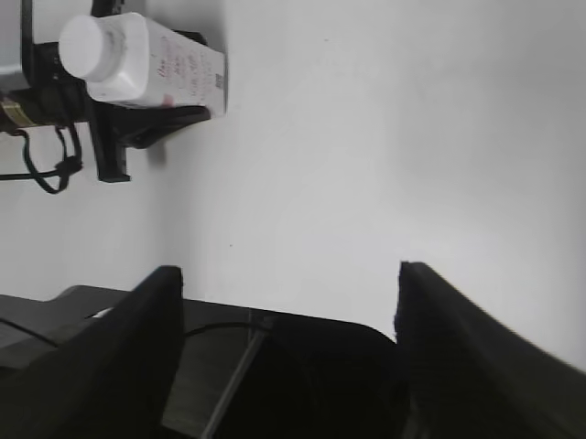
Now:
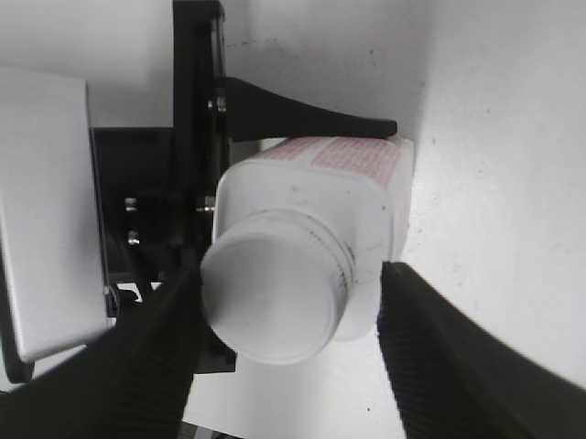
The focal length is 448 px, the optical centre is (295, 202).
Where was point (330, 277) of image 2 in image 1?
[100, 23]
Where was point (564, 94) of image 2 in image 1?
[285, 17]
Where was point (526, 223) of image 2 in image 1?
[285, 91]
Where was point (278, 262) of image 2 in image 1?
[85, 23]
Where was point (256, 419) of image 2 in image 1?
hidden
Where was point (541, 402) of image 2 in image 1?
on the gripper
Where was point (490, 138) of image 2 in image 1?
[259, 48]
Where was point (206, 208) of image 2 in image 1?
hidden
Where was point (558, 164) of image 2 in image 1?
[292, 53]
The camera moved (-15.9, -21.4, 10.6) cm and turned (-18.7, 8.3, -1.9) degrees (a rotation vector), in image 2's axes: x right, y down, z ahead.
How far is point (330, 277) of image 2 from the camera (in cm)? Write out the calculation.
In image 1: (100, 23)
Lens distortion: small
With the camera's turn undone = (100, 23) rotated by (18.7, -8.3, 1.9) degrees = (-32, -221)
Shift in y = -221 - 277 = -498 px
Pixels from centre = -221 - 202 = -423 px
Depth = (focal length × move down - pixels from centre × move ahead) / shift = (448 × (-21.4) - (-423) × 10.6) / (-498) = (-9587.2 - (-4483.8)) / (-498) = -5103.4 / (-498) = 10.2 cm
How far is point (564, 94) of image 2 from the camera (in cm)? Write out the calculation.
In image 1: (285, 17)
Lens distortion: small
With the camera's turn undone = (285, 17) rotated by (18.7, -8.3, 1.9) degrees = (219, -196)
Shift in x = 219 - 564 = -345 px
Pixels from centre = 219 - 295 = -76 px
Depth = (focal length × move right - pixels from centre × move ahead) / shift = (448 × (-15.9) - (-76) × 10.6) / (-345) = (-7123.2 - (-805.6)) / (-345) = -6317.6 / (-345) = 18.3 cm
